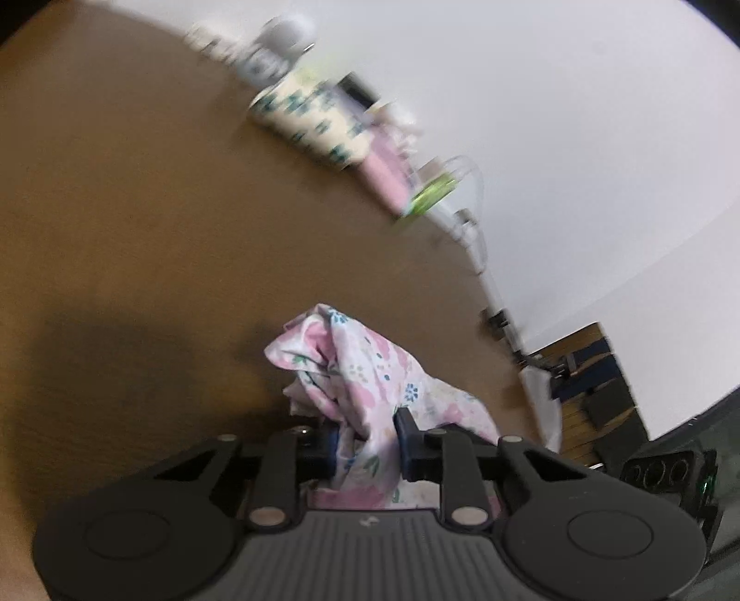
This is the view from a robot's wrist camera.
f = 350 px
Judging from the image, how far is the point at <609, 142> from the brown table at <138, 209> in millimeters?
938 mm
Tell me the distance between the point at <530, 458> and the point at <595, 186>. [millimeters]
944 mm
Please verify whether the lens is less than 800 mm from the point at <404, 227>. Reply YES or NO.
YES
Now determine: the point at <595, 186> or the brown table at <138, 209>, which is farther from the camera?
the point at <595, 186>
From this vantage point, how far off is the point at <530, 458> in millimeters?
86 mm
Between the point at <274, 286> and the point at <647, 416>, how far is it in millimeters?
1276 mm
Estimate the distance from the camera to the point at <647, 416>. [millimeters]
897 mm
